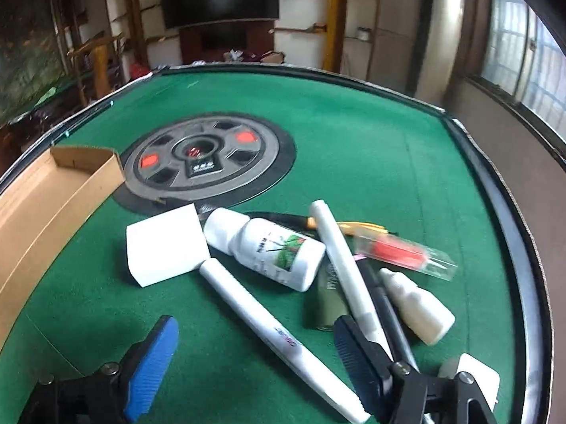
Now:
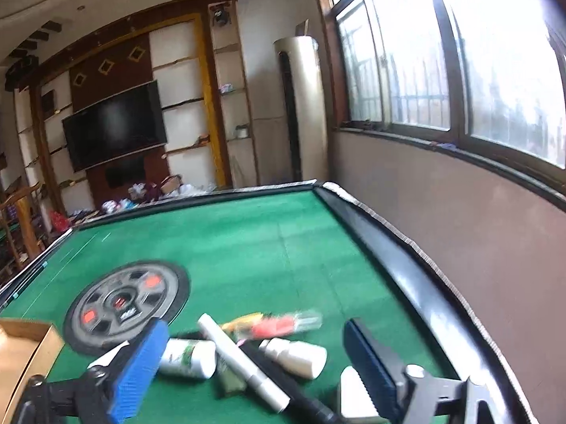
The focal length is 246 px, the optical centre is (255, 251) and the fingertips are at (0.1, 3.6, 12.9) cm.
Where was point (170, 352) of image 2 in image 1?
[262, 237]
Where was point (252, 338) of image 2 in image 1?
[373, 257]
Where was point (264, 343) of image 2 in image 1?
[385, 271]
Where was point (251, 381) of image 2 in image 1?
[363, 321]
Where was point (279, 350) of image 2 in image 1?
[407, 290]
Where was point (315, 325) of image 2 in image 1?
[444, 274]
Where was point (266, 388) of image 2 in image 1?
[377, 339]
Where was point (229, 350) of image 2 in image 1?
[348, 265]
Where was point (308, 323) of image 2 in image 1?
[438, 268]
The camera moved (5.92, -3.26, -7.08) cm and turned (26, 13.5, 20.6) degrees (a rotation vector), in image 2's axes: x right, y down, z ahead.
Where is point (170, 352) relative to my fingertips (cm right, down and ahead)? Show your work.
In image 1: (262, 237)
Lens distortion: too large to triangulate
Depth ~ 20.6 cm
Right of the camera ~ -8.0 cm
Down from the camera ~ 9.5 cm
Offset = (right, down, depth) - fingertips = (-8.0, 9.5, 20.6) - (0.1, 3.6, 12.9) = (-8.1, 5.9, 7.7) cm
Between the fingers? no
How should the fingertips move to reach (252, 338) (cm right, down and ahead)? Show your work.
In image 1: (373, 257)
Lens distortion: too large to triangulate
Depth ~ 24.2 cm
Right of the camera ~ -0.4 cm
Down from the camera ~ 8.9 cm
Offset = (right, down, depth) - fingertips = (-0.4, 8.9, 24.2) - (0.1, 3.6, 12.9) = (-0.5, 5.3, 11.3) cm
Between the fingers? no
